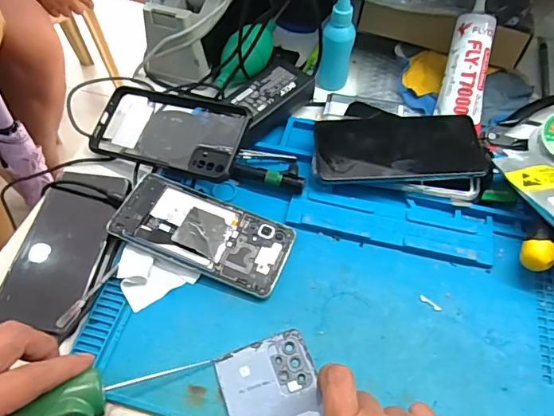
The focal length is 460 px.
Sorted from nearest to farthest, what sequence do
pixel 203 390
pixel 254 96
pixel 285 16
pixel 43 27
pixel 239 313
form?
pixel 203 390 → pixel 239 313 → pixel 254 96 → pixel 285 16 → pixel 43 27

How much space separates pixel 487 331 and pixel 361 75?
0.327 metres

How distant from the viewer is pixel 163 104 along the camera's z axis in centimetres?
50.0

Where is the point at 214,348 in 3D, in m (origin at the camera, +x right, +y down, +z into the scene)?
(-0.050, 0.113, 0.372)

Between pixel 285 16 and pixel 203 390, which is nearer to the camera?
pixel 203 390

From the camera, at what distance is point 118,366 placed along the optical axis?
1.176 feet

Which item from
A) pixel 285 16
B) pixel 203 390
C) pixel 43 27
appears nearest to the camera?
pixel 203 390

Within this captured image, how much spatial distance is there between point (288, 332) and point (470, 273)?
0.172 meters

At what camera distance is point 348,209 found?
0.443m

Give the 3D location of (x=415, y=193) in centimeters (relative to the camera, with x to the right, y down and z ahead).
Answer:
(13.5, -1.4, 45.2)

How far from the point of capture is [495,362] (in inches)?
14.52

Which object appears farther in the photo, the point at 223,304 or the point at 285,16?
the point at 285,16

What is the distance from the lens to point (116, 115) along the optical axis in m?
0.503

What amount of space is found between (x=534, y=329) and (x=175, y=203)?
1.079 feet

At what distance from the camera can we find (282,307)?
0.390 m

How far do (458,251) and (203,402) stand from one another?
0.252 meters

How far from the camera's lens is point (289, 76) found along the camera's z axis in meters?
0.500

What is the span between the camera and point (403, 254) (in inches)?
16.67

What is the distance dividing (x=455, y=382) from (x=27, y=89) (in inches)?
37.62

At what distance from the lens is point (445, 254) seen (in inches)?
16.38

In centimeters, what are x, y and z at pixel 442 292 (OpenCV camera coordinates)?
(14.3, 7.3, 40.1)

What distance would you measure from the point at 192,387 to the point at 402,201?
25.5 centimetres

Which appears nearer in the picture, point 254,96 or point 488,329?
point 488,329
